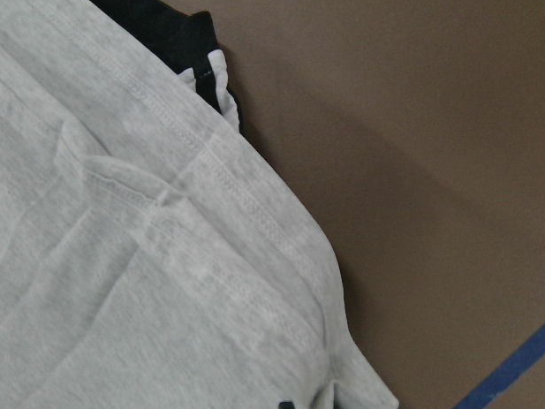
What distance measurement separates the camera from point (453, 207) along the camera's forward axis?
18.9 cm

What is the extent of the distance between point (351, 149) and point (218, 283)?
0.289 ft

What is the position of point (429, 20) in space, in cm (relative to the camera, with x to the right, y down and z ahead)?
(7.1, -8.3, 18.6)

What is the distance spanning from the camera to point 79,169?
20.4 centimetres

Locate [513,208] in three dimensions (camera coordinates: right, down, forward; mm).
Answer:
(109, 2, 184)

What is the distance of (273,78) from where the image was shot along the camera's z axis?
19.8 cm

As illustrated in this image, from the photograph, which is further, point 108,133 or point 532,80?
point 108,133

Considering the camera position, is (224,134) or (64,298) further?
(64,298)

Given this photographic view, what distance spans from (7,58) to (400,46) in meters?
0.201

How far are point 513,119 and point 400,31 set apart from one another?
2.54 inches

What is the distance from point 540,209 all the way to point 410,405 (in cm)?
11.0

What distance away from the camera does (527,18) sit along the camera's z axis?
0.179m

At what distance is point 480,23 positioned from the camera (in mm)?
182

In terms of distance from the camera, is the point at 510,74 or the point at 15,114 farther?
the point at 15,114

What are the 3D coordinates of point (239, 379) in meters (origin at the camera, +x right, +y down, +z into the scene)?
(-0.015, 0.080, 0.187)

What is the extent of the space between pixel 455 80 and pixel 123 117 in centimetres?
15.8

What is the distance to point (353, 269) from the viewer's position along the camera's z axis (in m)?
0.197

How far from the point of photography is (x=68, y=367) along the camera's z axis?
0.221 metres

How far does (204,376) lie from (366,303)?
0.086 metres

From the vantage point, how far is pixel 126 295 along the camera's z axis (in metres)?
0.209

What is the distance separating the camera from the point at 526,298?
0.608ft
